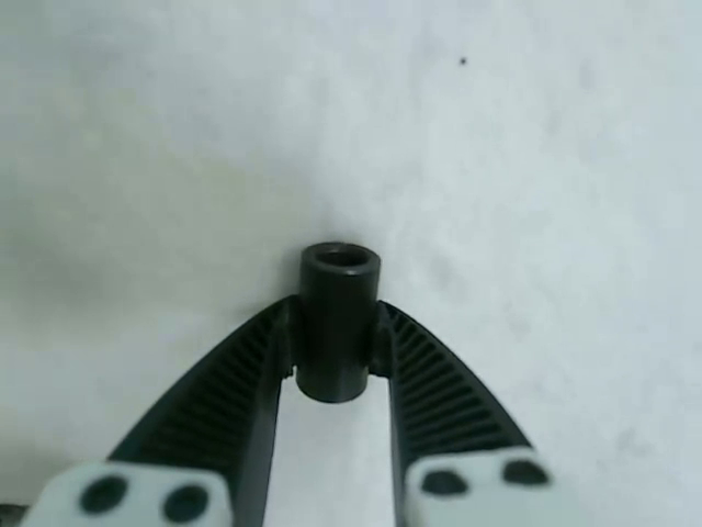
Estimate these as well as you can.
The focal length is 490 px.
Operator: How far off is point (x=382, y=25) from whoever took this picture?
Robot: Estimated at 12.5 centimeters.
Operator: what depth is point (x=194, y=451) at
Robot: Close to 8.4 centimeters.
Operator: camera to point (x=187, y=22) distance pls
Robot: Depth: 12.1 centimeters.
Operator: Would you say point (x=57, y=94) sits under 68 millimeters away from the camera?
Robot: Nope.
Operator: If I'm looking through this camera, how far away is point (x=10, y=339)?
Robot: Close to 15.3 centimeters.
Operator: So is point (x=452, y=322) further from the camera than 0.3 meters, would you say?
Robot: Nope.
